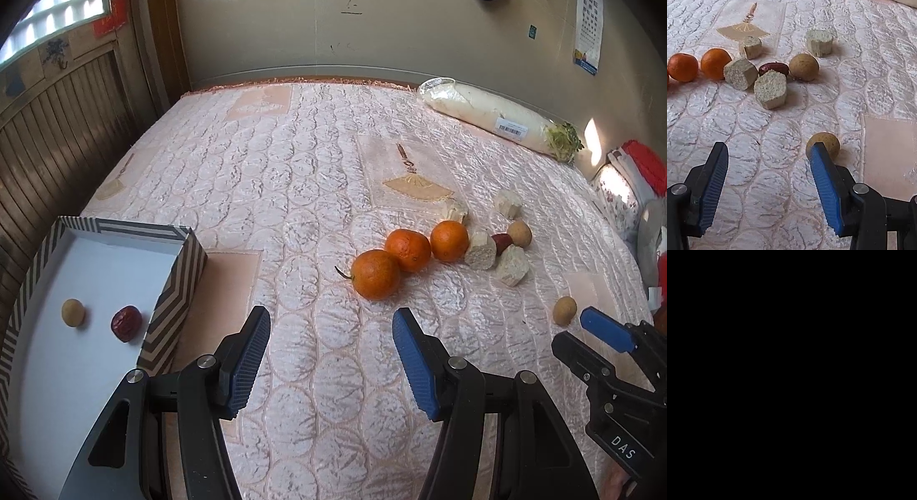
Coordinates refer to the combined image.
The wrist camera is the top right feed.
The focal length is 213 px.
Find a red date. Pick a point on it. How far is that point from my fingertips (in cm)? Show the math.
Where the fingertips would meet: pixel (767, 153), depth: about 12.9 cm
Red date: pixel (774, 68), depth: about 20.2 cm
Forward = object depth - fingertip depth = 20.2 - 12.9 = 7.3 cm
Right of the fingertips: about 0.7 cm
Down from the fingertips: about -6.1 cm
Total distance = sqrt(forward^2 + right^2 + down^2) = sqrt(7.3^2 + 0.7^2 + (-6.1)^2) = 9.5 cm
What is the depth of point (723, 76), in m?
0.211
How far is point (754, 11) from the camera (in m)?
0.312
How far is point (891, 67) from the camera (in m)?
0.210
